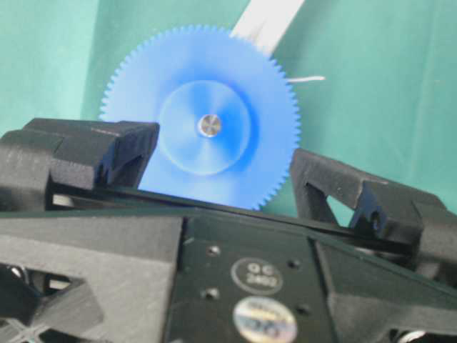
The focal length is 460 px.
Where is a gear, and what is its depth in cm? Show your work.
Pixel: (221, 100)
Endpoints: (106, 95), (299, 130)
Size in pixels = √((299 − 106)² + (130 − 95)²) = 196 px
Real size ≈ 11.7 cm
Depth = focal length × real size / size in pixels = 460 × 11.7 / 196 = 27.5 cm
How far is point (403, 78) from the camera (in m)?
0.33
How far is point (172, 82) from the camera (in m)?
0.27
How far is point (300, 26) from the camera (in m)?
0.32
